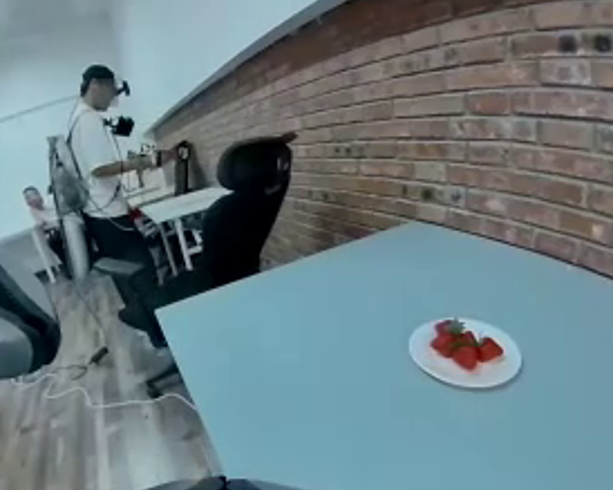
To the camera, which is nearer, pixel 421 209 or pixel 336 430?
pixel 336 430

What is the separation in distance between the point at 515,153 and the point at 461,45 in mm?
277

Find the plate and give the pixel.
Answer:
[468, 354]

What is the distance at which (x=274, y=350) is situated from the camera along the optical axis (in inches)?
19.80

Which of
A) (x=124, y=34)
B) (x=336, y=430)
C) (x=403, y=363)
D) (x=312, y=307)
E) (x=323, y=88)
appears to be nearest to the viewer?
(x=336, y=430)

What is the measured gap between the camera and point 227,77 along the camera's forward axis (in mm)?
1789

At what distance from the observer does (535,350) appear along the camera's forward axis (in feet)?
1.441

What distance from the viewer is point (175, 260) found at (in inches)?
76.49

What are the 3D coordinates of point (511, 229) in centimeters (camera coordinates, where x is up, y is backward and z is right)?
(5.0, -80.0, 49.4)

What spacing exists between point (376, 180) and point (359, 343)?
0.753 metres

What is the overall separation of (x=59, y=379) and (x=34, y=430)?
1.378ft

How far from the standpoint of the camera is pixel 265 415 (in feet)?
1.232

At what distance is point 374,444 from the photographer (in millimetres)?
325

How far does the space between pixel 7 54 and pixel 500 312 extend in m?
4.715

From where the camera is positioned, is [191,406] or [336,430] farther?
[191,406]

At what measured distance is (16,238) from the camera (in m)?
3.010

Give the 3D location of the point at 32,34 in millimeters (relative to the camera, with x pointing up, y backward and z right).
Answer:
(2546, -2791, -2844)

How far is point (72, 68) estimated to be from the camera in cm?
314.4
